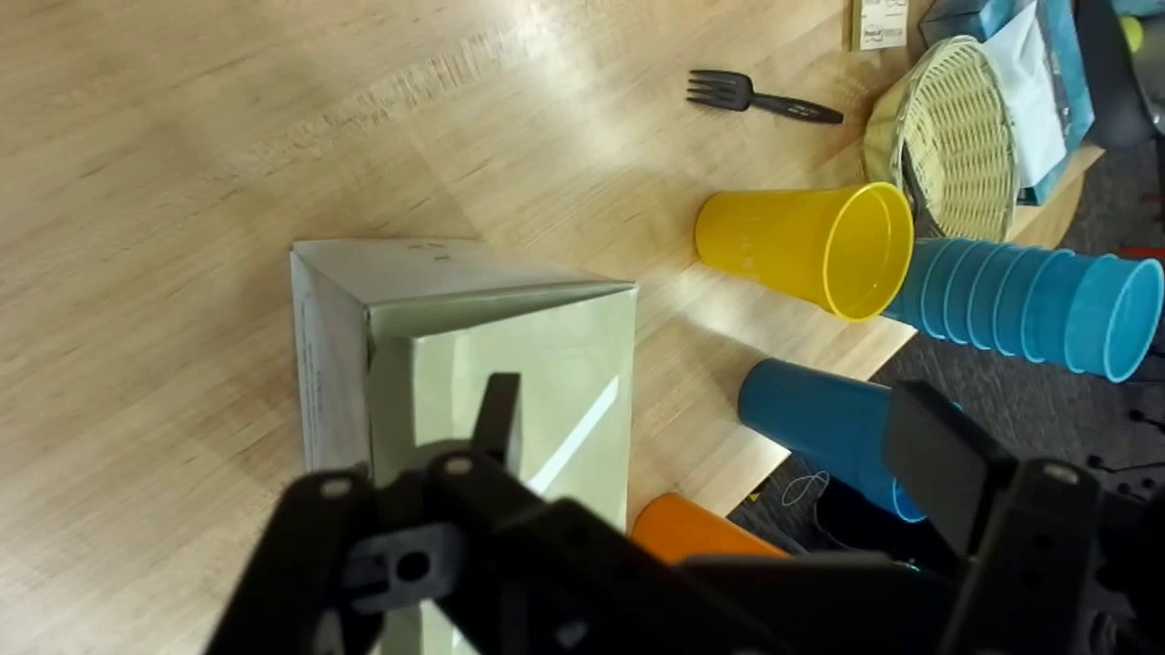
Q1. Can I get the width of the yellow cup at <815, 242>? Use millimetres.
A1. 72 millimetres

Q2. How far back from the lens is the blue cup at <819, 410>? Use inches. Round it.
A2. 20 inches

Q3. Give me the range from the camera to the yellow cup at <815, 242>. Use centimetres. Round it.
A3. 39 centimetres

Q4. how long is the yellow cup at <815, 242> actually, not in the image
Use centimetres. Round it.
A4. 14 centimetres

